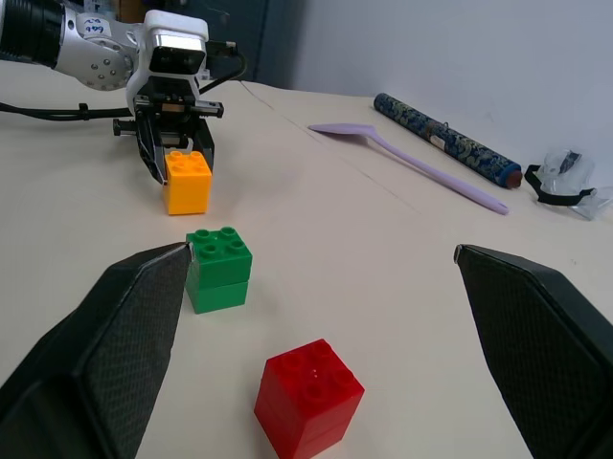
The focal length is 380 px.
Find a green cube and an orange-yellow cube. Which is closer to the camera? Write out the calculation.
Green cube: pixel (222, 263), depth: about 21.1 cm
Orange-yellow cube: pixel (188, 172), depth: about 28.7 cm
Comparison: 21.1 < 28.7
Closer to the camera: green cube
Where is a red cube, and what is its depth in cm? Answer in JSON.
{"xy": [309, 396], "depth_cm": 14.7}
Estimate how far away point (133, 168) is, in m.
0.351
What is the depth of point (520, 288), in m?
0.074
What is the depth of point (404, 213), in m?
0.408
